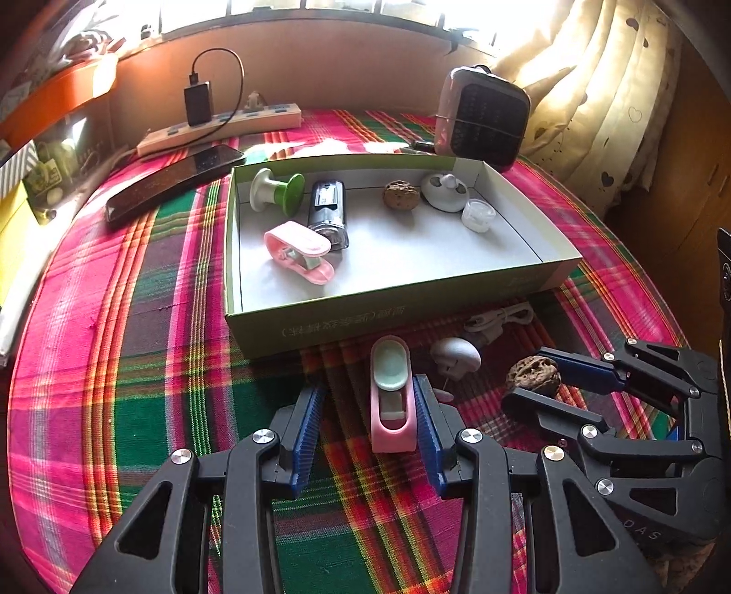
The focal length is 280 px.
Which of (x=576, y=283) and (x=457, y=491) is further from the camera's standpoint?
(x=576, y=283)

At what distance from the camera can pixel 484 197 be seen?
25.6cm

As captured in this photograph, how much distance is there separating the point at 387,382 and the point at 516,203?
0.699 ft

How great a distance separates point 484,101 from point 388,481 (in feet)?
1.181

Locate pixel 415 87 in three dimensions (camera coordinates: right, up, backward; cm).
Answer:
(10.2, 45.9, -43.9)

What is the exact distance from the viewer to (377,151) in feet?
0.986

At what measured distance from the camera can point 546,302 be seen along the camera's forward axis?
0.598 ft

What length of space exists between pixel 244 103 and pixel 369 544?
2.004ft

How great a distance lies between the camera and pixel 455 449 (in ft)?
0.237

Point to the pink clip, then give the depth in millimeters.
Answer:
[392,402], 109 millimeters

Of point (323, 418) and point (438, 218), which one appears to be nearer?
point (323, 418)

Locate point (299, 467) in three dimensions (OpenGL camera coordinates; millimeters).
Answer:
(-19, -45, -70)

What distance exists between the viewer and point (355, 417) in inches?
4.75

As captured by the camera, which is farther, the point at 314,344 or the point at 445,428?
the point at 314,344

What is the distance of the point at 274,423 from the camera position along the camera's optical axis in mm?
86

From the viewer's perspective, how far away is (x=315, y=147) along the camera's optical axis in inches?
11.31

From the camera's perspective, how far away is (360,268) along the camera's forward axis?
0.568ft

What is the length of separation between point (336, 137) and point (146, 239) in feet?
0.865
